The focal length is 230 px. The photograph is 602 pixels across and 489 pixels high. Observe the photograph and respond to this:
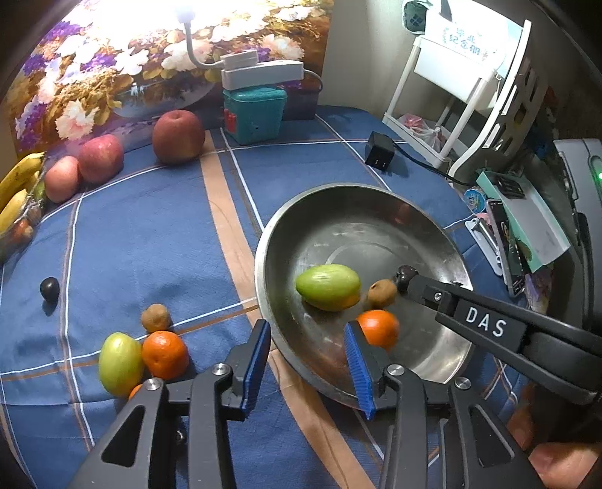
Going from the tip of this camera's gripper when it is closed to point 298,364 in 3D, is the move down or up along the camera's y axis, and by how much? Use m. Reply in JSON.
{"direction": "down", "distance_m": 0.032}

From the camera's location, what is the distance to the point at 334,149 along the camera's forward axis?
34.2cm

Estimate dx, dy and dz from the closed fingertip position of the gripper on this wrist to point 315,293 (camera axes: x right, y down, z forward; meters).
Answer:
(0.009, -0.012, 0.050)

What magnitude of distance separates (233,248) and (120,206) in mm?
166

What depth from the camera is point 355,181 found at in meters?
0.306

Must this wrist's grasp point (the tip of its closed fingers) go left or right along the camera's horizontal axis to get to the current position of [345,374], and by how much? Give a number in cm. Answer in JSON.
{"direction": "right", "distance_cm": 3.3}

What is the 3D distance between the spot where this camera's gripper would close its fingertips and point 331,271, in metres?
0.063

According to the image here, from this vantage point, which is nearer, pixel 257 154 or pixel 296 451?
pixel 296 451

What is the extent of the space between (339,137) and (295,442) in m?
0.439

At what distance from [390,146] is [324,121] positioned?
161mm

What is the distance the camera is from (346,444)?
0.465ft

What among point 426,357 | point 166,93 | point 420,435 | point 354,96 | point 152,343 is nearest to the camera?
point 420,435

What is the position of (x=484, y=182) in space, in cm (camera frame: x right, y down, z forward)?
(36.5, -16.7, 34.2)

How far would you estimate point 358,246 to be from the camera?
247 mm

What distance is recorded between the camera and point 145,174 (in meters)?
0.241

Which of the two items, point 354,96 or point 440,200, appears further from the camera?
point 354,96

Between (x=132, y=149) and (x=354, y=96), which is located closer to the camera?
(x=132, y=149)

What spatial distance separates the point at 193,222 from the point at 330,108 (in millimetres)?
433

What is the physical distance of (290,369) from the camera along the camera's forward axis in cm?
16.8

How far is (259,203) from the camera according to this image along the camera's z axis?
24.6 cm

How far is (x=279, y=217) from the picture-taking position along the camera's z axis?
201mm

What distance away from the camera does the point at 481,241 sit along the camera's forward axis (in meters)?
0.310

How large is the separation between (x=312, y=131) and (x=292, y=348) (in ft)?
1.190

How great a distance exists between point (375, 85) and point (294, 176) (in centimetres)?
43.9

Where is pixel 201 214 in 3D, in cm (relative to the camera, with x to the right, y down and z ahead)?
(-11.0, -5.3, 22.4)

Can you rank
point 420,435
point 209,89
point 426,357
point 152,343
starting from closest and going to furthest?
point 420,435 < point 152,343 < point 426,357 < point 209,89

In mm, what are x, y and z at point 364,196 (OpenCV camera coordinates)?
(69, -79, 254)
